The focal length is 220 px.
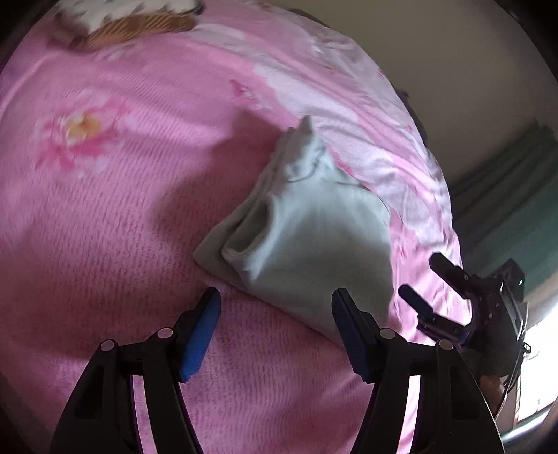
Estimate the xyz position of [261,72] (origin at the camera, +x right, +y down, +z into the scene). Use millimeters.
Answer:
(-23, -254, 259)

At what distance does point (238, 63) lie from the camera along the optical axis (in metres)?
0.237

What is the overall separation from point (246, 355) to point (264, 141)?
0.181 meters

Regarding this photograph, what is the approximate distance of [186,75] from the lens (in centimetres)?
16.5

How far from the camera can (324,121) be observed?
1.037 feet

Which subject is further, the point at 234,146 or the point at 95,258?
the point at 234,146

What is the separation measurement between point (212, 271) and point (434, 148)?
258.1 centimetres

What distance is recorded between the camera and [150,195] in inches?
3.98

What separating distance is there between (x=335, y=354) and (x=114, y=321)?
0.142 metres

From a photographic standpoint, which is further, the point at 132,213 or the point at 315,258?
the point at 315,258

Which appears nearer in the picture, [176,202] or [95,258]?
[95,258]

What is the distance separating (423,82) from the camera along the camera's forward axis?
1285mm

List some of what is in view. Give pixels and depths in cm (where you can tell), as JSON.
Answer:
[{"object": "folded pale mint garment", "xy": [313, 236], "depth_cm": 14.6}, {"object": "pink flowered bedspread", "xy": [105, 227], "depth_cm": 8.0}, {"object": "dark green curtain", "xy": [515, 209]}]

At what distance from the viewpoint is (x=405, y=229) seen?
13.88 inches

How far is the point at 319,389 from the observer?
0.118 m

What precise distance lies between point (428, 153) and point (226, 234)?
1071 mm

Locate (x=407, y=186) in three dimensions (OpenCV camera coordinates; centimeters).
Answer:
(30.1, -11.7, 41.4)

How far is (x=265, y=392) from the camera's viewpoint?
97mm
